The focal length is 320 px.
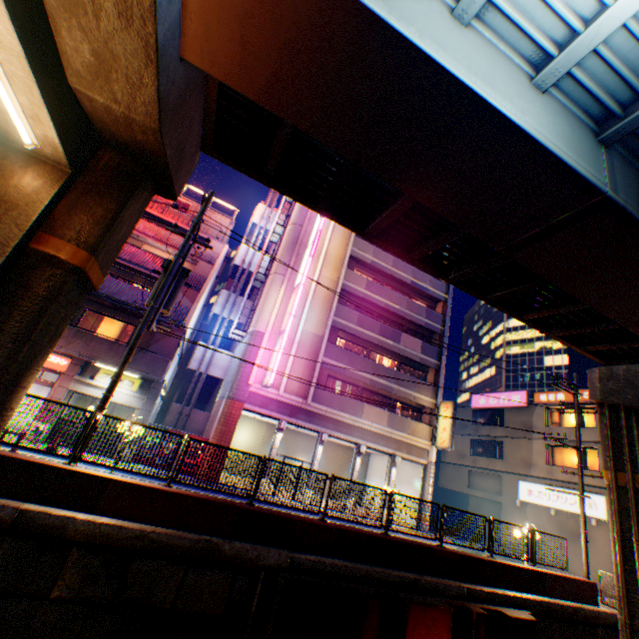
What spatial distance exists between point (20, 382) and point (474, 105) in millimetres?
9014

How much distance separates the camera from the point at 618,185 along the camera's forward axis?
575 centimetres

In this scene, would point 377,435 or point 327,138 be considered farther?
point 377,435

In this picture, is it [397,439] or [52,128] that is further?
[397,439]

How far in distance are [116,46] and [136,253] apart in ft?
61.6

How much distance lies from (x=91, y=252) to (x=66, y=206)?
3.24 feet

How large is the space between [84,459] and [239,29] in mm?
9507

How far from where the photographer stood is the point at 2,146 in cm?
584

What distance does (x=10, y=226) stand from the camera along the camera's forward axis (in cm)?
556

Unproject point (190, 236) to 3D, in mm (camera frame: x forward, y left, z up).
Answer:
(10414, 4214, 2717)

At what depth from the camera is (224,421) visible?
1859cm

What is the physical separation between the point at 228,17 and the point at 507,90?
169 inches

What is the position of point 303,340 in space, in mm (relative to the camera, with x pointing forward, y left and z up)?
(21844, 1126, -1468)

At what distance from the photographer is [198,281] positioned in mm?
21844

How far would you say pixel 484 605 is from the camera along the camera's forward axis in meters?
9.85

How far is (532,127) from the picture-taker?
16.3 ft

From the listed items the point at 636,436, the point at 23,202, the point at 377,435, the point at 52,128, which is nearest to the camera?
the point at 52,128

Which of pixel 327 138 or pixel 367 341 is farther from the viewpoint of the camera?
pixel 367 341

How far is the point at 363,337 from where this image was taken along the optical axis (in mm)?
23719

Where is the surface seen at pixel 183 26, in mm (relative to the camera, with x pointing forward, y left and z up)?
(4770, 2035, 4375)

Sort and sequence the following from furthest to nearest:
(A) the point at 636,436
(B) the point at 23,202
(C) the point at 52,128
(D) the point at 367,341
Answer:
(D) the point at 367,341 → (A) the point at 636,436 → (B) the point at 23,202 → (C) the point at 52,128

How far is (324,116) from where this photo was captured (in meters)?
5.46

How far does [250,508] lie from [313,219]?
68.8 feet
